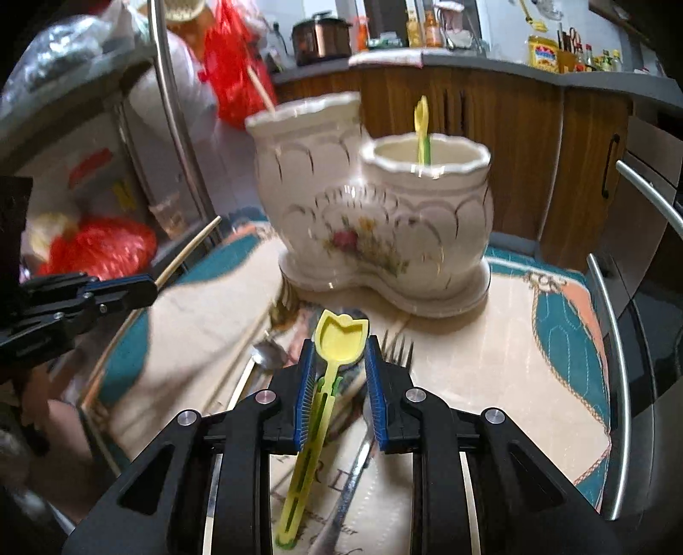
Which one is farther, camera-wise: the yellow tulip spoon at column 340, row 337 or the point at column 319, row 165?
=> In this photo, of the yellow tulip spoon at column 340, row 337 and the point at column 319, row 165, the more distant one is the point at column 319, row 165.
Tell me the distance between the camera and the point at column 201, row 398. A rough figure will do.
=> In camera coordinates, the point at column 201, row 398 has a depth of 16cm.
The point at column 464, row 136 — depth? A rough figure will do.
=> Relative to the camera, the point at column 464, row 136 sits at a depth of 77cm.
